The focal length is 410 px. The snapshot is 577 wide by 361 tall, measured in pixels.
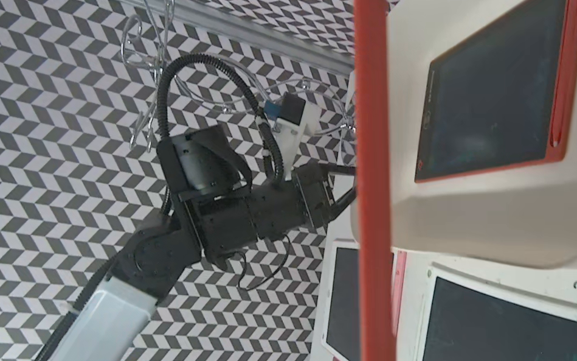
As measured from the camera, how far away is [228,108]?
83.2cm

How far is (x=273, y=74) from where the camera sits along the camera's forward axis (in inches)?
32.98

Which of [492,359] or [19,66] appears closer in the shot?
[492,359]

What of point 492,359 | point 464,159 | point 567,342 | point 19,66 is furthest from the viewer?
point 19,66

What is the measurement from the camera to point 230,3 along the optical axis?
76.7 centimetres

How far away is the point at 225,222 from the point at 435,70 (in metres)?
0.286

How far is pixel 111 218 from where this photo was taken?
781mm

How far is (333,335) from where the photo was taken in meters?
0.625

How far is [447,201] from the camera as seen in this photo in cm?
39.6

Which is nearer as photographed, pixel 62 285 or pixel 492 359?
pixel 492 359

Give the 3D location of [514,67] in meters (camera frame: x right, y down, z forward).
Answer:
(0.196, -0.090, 0.342)

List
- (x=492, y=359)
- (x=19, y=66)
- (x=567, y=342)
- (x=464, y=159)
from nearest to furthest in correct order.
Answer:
(x=567, y=342), (x=492, y=359), (x=464, y=159), (x=19, y=66)

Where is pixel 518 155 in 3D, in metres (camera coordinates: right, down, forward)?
(0.190, -0.019, 0.318)

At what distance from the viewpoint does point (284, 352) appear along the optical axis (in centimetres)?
86.2

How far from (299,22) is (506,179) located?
1.735 feet

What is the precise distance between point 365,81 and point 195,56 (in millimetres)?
440

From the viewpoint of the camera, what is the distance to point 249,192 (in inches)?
17.38

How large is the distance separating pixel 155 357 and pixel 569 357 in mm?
742

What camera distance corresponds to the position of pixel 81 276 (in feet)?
2.526

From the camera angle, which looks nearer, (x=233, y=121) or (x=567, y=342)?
(x=567, y=342)

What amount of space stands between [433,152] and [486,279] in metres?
0.155

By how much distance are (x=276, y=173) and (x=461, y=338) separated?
244 mm

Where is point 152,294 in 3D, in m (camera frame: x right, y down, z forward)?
(-0.137, 0.113, 0.438)
